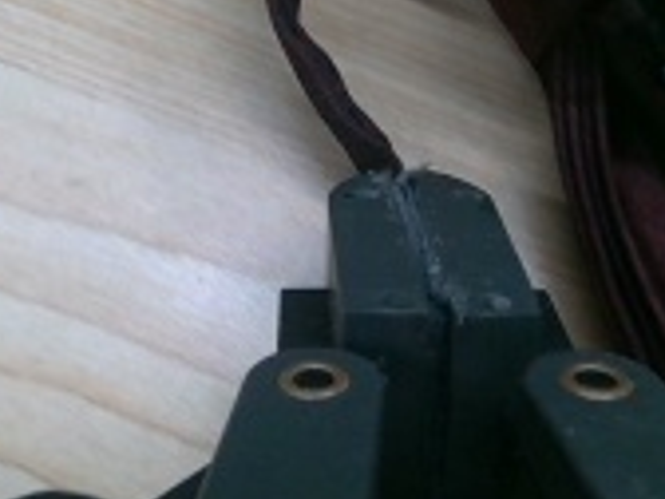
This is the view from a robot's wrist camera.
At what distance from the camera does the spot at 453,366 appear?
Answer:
75 millimeters
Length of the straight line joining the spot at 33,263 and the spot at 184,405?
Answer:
29 millimeters
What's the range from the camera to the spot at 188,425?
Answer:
109 millimeters
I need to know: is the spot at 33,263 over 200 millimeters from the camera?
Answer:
no
